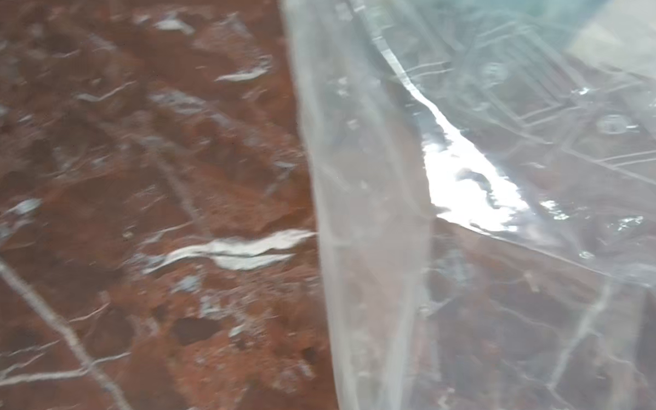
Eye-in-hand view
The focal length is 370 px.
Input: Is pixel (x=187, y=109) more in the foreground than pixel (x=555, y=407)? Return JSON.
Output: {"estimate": false}
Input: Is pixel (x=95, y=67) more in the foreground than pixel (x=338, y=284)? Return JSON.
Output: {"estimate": false}
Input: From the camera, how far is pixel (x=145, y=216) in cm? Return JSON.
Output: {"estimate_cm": 22.9}
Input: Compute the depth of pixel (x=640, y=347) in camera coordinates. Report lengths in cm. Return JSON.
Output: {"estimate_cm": 20.4}
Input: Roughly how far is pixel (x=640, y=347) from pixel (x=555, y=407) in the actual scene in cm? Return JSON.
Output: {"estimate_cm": 6.4}
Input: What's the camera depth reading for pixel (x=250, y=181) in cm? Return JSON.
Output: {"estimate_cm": 23.5}
